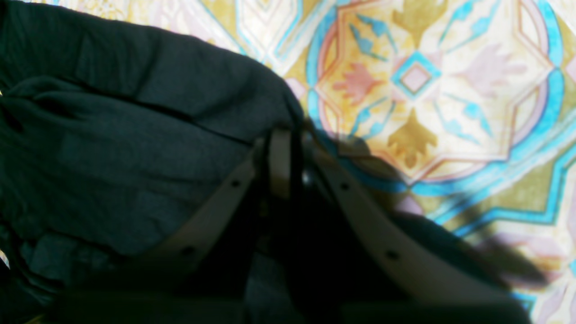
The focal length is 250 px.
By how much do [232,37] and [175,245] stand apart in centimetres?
11.0

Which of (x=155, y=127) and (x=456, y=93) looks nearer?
(x=456, y=93)

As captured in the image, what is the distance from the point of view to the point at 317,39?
0.112m

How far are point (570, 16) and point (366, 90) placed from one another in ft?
0.218

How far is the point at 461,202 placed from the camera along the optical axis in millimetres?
101

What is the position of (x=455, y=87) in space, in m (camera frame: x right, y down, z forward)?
(0.065, -0.029, 0.094)

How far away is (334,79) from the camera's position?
11.3 centimetres

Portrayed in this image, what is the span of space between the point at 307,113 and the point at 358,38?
3.9cm

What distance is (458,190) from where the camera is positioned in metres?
0.101

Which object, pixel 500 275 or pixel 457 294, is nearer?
pixel 457 294

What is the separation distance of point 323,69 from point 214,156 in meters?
0.076

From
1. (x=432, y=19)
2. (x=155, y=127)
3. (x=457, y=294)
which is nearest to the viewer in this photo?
(x=457, y=294)

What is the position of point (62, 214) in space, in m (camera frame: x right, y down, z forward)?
(-0.190, 0.044, 0.207)

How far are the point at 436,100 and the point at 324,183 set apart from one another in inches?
2.26

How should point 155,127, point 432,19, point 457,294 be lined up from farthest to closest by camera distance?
point 155,127, point 432,19, point 457,294

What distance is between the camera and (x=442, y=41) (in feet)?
0.305

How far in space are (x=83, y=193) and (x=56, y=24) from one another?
0.404ft

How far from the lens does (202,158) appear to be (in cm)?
14.5

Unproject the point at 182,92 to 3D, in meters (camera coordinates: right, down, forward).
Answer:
(-0.059, -0.039, 0.138)

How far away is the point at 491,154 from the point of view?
0.307ft

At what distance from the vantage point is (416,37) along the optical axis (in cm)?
9.6

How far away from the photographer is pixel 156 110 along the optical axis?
15.1 centimetres

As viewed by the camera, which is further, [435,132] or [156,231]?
[156,231]
